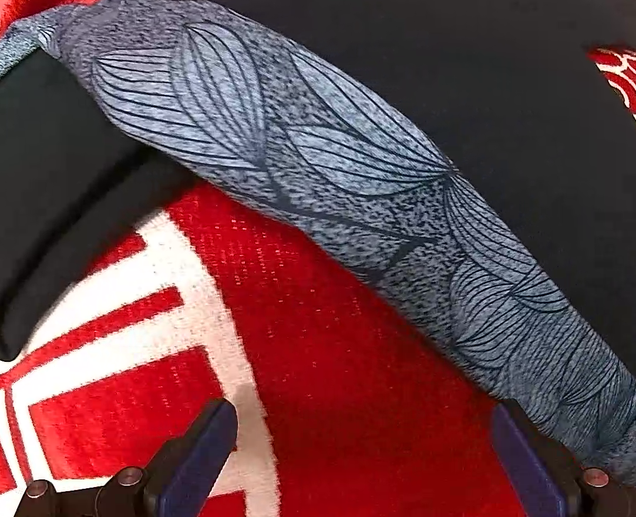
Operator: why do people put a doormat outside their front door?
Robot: so people can wipe dirt off their shoes before coming in.
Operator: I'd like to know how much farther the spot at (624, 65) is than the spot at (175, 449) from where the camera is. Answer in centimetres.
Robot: ~6.7 cm
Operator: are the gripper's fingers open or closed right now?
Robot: they're open, with a wide gap between them.
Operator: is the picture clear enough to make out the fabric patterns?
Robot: yes, the patterns show up clearly even though the image is a bit grainy.
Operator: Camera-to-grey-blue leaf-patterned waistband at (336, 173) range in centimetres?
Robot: ~10.9 cm
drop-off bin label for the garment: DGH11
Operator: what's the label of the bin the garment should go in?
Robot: the garment should go in bin DGH11.
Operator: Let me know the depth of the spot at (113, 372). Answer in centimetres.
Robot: ~12.1 cm
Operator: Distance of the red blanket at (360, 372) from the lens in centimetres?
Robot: ~12.5 cm
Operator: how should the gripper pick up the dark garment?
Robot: pinch a fold of the cloth gently and lift slowly so it doesn't drag the fabric underneath.
